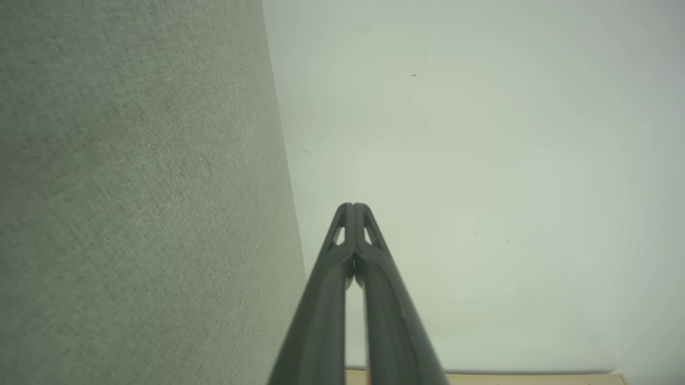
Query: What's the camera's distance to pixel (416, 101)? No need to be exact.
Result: 0.55 m.
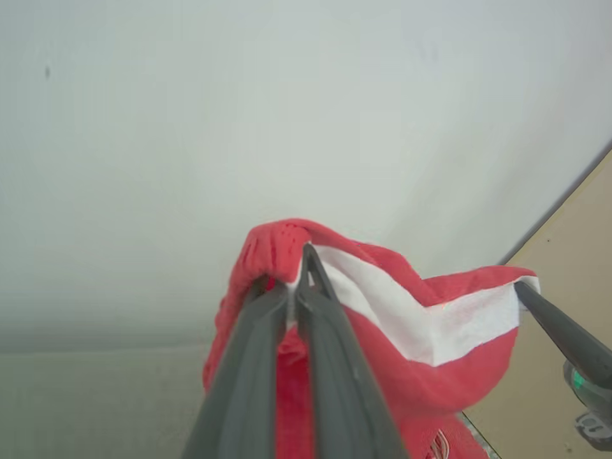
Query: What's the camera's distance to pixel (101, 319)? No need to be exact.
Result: 0.46 m.
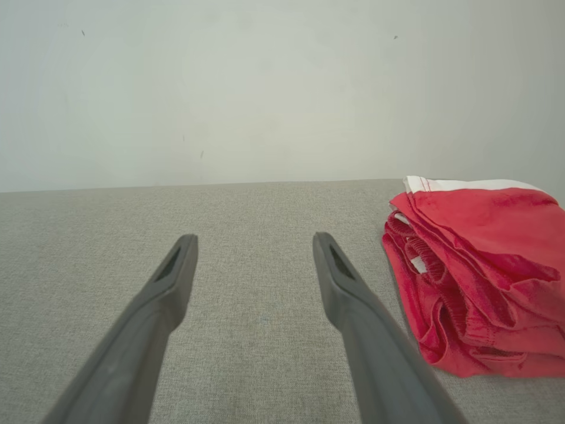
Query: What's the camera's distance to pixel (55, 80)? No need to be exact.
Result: 0.56 m.
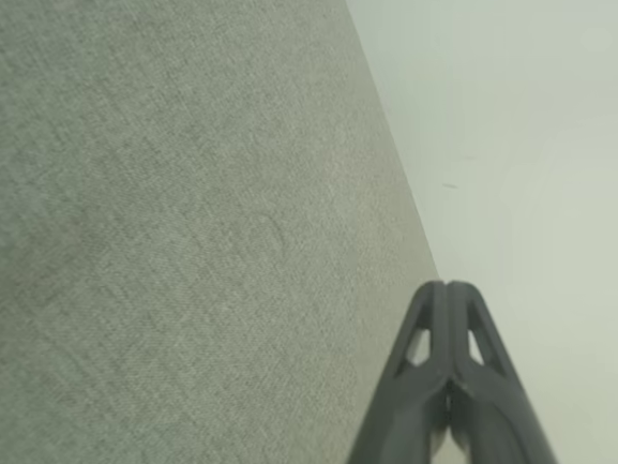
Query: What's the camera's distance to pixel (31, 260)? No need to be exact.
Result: 0.15 m.
